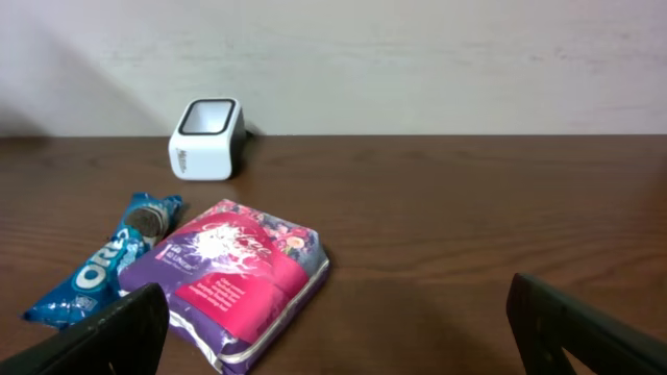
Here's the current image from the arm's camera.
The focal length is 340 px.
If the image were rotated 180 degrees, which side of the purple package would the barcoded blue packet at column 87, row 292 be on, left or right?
Right.
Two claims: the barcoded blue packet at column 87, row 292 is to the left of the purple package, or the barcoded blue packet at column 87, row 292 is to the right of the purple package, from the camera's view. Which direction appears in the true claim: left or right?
Left.
